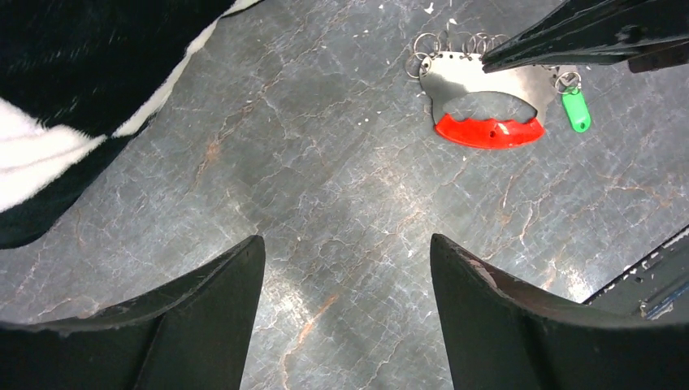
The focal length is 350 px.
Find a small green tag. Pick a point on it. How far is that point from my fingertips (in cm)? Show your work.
Where the fingertips would meet: at (345, 240), depth ~ 14.9 cm
Small green tag: at (573, 97), depth ~ 35.6 cm
Ahead = object depth - fingertip depth = 35.6 - 14.9 = 20.7 cm
Right of the fingertips ~ 23.1 cm
Down from the fingertips ~ -11.9 cm
Distance = sqrt(ahead**2 + right**2 + down**2) = sqrt(20.7**2 + 23.1**2 + (-11.9)**2) = 33.2 cm
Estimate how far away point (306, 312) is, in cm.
31.8
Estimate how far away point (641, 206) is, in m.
0.390
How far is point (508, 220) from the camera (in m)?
0.355
